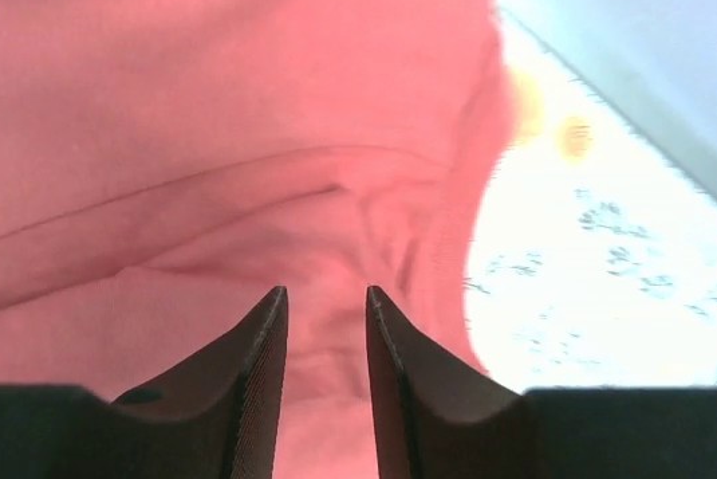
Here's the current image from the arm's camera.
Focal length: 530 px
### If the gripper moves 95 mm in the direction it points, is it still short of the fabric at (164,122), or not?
No.

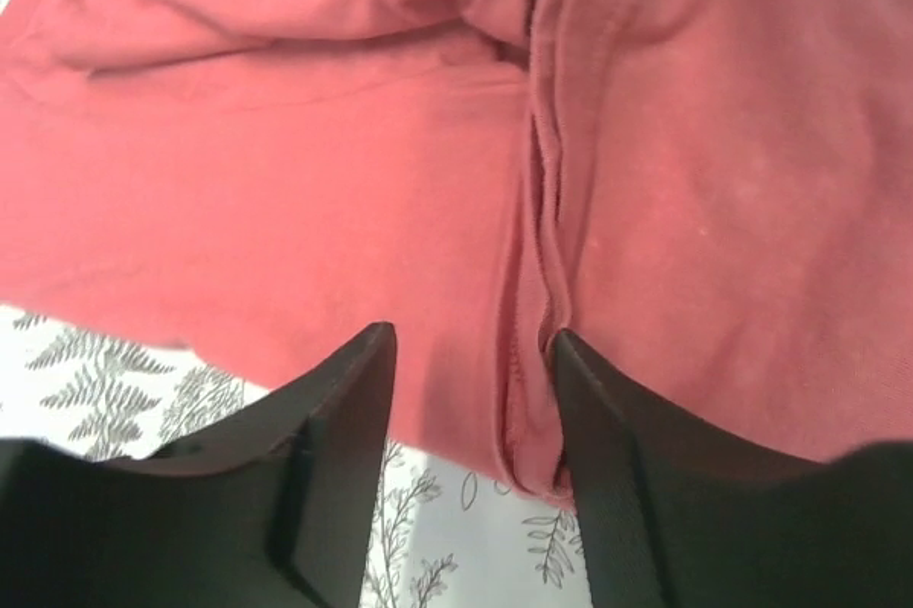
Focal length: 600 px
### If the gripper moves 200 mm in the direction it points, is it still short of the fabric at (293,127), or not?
No.

